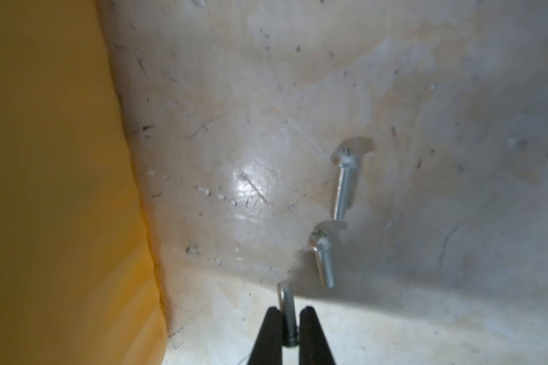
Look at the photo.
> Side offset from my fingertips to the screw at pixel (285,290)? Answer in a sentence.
To be in line with the screw at pixel (285,290), the fingertips should slide 0.002 m to the right.
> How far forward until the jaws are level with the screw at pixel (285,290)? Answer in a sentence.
The forward distance from the fingertips along the gripper's axis to the screw at pixel (285,290) is 0.009 m.
